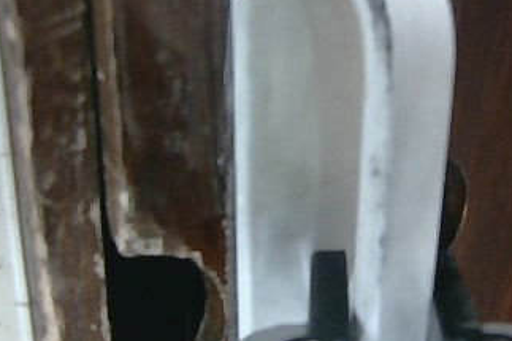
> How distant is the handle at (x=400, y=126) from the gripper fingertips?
Around 53 millimetres
